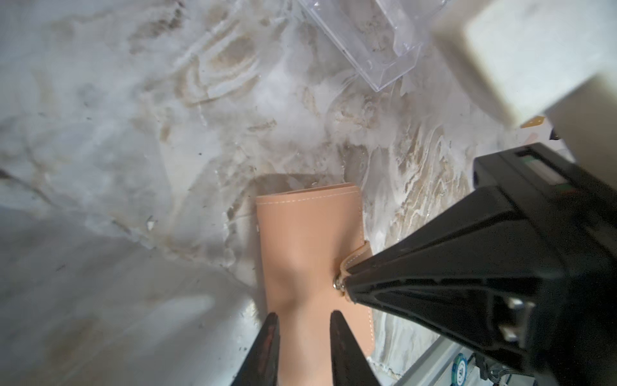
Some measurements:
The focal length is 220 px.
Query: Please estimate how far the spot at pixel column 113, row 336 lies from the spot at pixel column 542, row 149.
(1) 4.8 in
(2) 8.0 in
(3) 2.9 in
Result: 2
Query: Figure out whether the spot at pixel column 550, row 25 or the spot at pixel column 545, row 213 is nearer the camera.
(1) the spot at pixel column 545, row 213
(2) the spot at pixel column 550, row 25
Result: 2
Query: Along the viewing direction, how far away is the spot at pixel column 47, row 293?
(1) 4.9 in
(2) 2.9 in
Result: 2
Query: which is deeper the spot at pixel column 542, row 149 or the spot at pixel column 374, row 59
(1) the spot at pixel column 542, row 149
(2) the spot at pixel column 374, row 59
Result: 2
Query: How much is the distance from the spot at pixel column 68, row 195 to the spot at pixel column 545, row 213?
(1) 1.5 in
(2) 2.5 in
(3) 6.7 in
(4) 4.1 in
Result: 3
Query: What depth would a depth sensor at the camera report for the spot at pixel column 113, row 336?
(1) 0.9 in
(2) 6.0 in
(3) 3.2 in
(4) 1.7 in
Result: 3
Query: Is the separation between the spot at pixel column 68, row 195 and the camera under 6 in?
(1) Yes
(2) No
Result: 1
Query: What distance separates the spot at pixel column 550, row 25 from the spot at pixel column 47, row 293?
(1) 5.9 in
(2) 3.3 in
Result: 1
